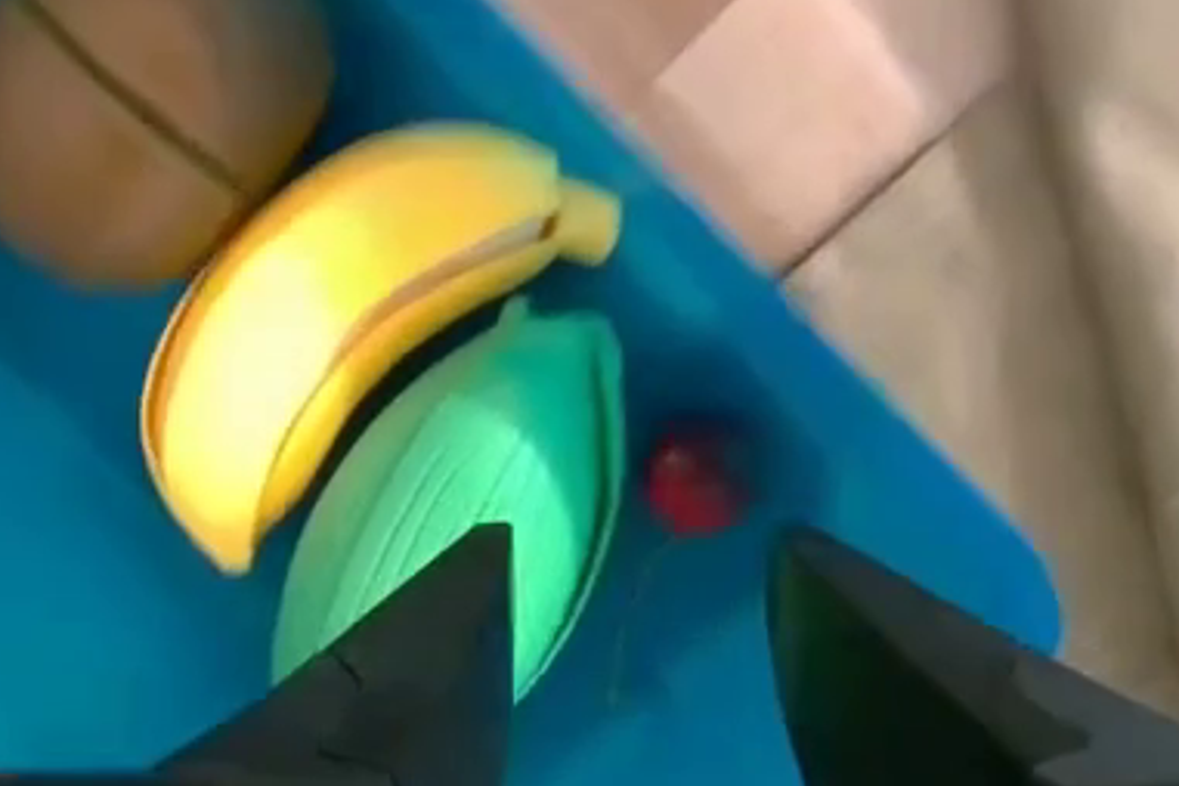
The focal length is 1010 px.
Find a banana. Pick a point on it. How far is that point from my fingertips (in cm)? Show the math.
Where the fingertips would meet: pixel (654, 563), depth: about 10.9 cm
Banana: pixel (425, 221), depth: about 15.7 cm
Ahead = object depth - fingertip depth = 15.7 - 10.9 = 4.8 cm
Right of the fingertips: about -3.1 cm
Down from the fingertips: about -4.5 cm
Straight-line distance = sqrt(ahead^2 + right^2 + down^2) = sqrt(4.8^2 + (-3.1)^2 + (-4.5)^2) = 7.3 cm
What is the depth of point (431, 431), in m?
0.156
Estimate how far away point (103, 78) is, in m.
0.145
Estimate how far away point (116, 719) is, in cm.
16.4
